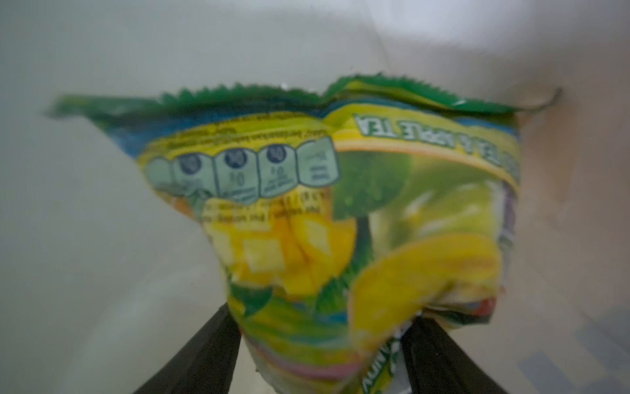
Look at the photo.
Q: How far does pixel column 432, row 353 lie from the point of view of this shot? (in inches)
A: 2.7 inches
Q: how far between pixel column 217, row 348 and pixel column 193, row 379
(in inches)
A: 0.5 inches
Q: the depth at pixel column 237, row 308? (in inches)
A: 2.5 inches
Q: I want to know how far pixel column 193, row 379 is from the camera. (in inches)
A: 2.4 inches
